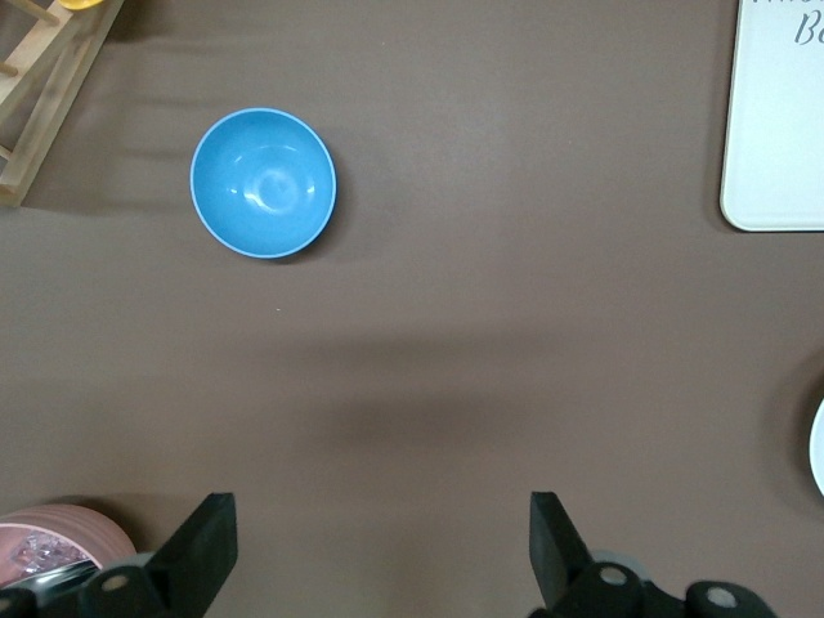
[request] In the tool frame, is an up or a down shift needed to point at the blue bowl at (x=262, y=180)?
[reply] up
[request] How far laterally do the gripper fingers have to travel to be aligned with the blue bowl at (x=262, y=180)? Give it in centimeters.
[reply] left by 14.3 centimeters
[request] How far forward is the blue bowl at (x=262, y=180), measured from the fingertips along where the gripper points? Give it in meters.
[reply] 0.345 meters
